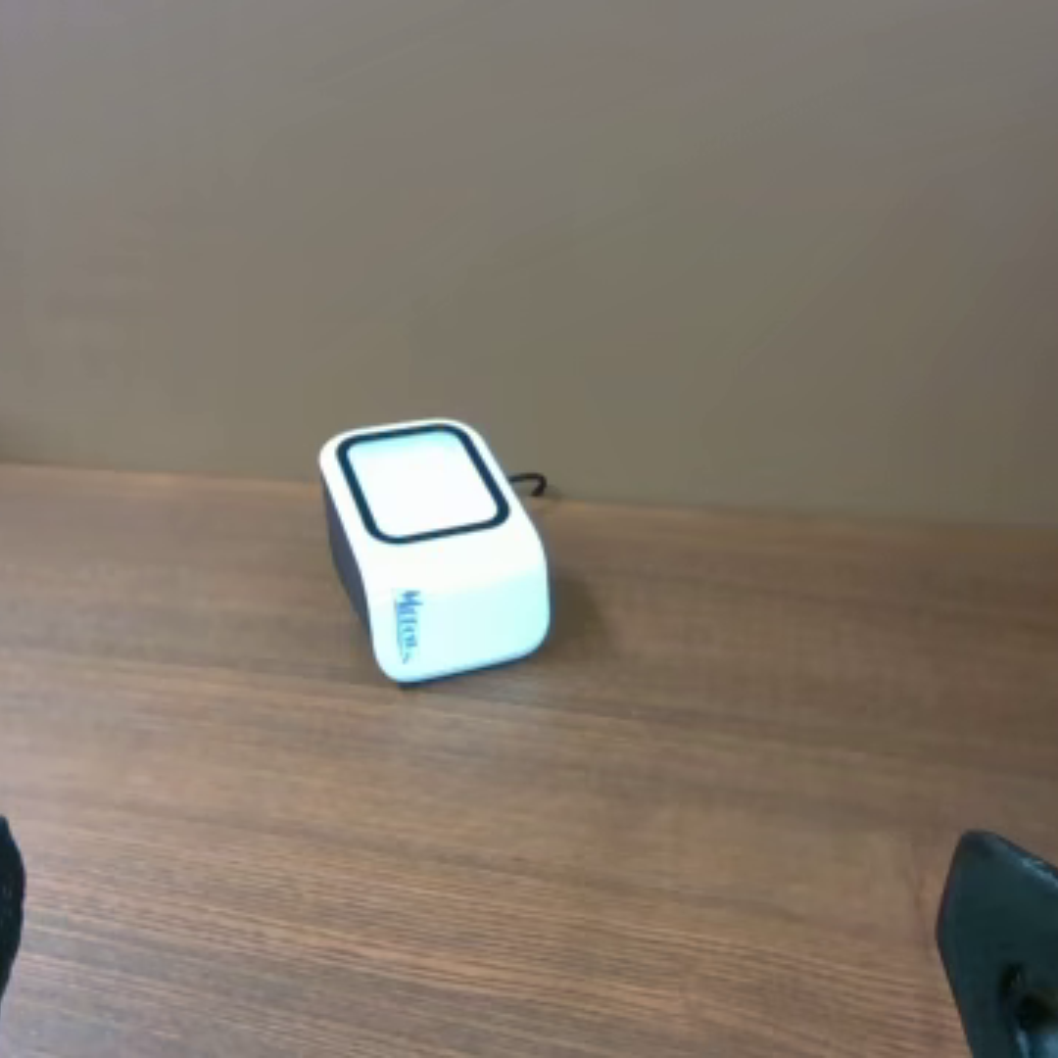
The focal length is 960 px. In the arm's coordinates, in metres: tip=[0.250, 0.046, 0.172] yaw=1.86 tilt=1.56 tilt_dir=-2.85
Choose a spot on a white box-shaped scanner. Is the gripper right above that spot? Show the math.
White box-shaped scanner: at (436, 542)
Where the gripper would land: below the picture
Offset right in the picture ≈ -0.025 m
Offset up in the picture ≈ 0.329 m
Picture right, in the arm's axes = (cos(yaw), sin(yaw)) = (cos(1.86), sin(1.86)) = (-0.285, 0.958)
Picture up, in the arm's axes = (-sin(yaw), cos(yaw)) = (-0.958, -0.285)
Move = offset right · picture right + offset up · picture up = -0.025 · (-0.285, 0.958) + 0.329 · (-0.958, -0.285) = (-0.308, -0.118) m
Target = tip + move = (0.250, 0.046) + (-0.308, -0.118) = (-0.058, -0.072) m
Length of the move = √((-0.308)² + (-0.118)²) = 0.330 m
Lined up (within 0.02 m)? 0.330 ≥ 0.02, so no
